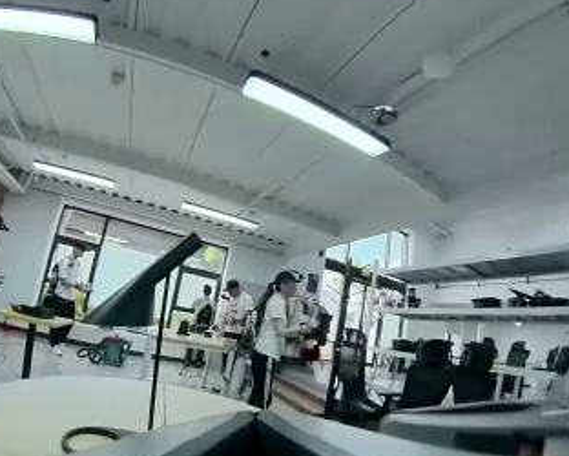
Looking at this photo, is the spot at pixel (x=250, y=278) or the lamp @ (x=141, y=287) farther from where the picture was taken?
The spot at pixel (x=250, y=278) is farther.
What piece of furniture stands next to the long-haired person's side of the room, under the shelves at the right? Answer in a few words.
Black office chairs
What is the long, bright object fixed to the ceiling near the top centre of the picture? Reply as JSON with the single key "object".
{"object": "ceiling light"}
Compute the norm of the vector from the spot at pixel (x=230, y=186) to the spot at pixel (x=305, y=117). (Unit: feet)
Approximately 6.4 ft.
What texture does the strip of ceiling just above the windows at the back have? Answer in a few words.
Corrugated, with ridges
Measure how far the spot at pixel (x=283, y=77) and the spot at pixel (x=360, y=179) are from each other. (Unit: feet)
roughly 4.9 ft
Can you measure the lamp @ (x=141, y=287) to the spot at pixel (x=19, y=409) in feet?
About 1.6 ft apart.
